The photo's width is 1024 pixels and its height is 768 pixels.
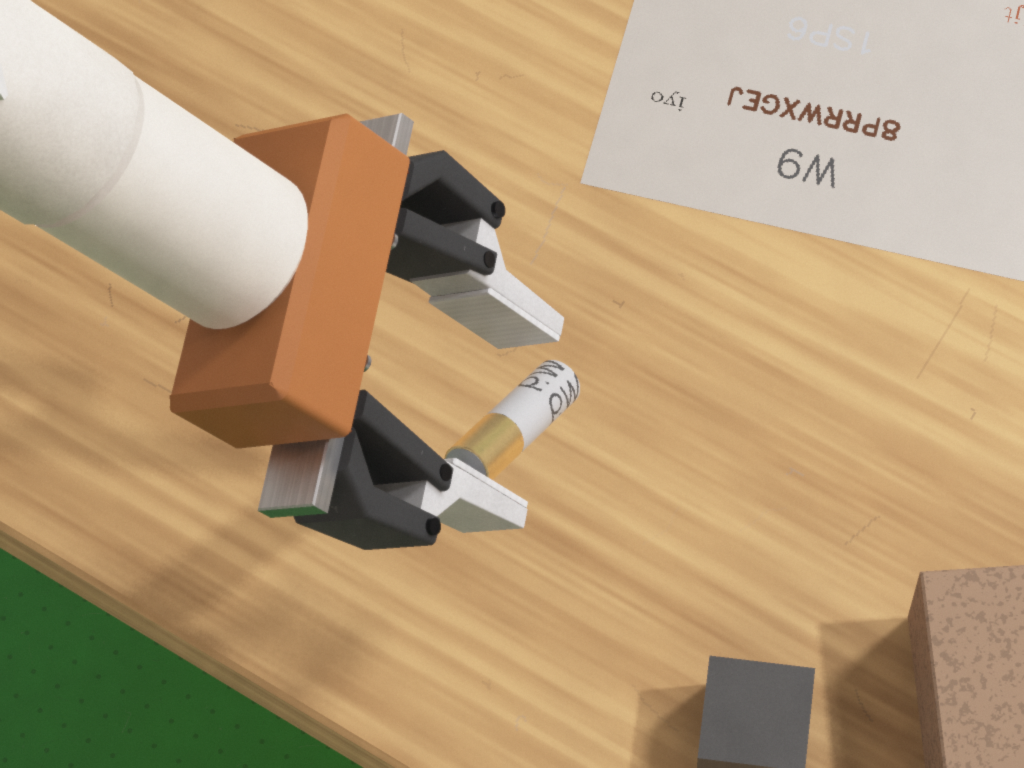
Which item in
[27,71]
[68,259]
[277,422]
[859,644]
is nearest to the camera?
[27,71]

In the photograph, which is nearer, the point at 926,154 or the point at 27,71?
the point at 27,71

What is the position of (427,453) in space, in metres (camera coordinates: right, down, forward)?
(-0.022, 0.018, 0.706)

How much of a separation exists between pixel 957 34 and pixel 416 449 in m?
0.305

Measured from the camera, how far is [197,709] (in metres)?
1.687

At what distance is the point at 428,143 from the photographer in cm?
90.8

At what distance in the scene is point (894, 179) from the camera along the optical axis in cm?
89.5

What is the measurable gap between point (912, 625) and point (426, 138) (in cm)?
23.0

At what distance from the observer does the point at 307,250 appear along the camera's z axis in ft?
2.203

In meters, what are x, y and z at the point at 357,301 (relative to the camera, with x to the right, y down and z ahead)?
(-0.038, -0.020, 0.681)

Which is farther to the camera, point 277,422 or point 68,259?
point 68,259

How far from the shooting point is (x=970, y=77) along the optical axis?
35.79 inches

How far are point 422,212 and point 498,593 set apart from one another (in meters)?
0.152

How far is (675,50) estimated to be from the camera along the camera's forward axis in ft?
3.012

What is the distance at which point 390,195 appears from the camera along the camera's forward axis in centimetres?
69.4

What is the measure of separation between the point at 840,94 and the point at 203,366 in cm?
31.1

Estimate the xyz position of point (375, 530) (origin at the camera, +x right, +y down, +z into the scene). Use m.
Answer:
(-0.035, 0.037, 0.699)

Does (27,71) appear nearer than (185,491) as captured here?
Yes

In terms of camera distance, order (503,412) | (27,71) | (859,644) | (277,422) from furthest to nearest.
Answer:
1. (859,644)
2. (503,412)
3. (277,422)
4. (27,71)

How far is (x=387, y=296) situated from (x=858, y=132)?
16.4cm

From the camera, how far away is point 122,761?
167.6cm

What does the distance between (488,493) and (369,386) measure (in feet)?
0.500

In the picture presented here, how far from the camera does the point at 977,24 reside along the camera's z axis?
917mm
